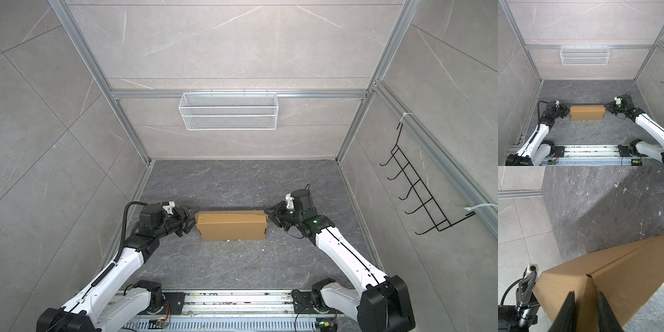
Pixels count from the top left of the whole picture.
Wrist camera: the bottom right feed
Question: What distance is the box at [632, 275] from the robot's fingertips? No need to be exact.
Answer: ~6 centimeters

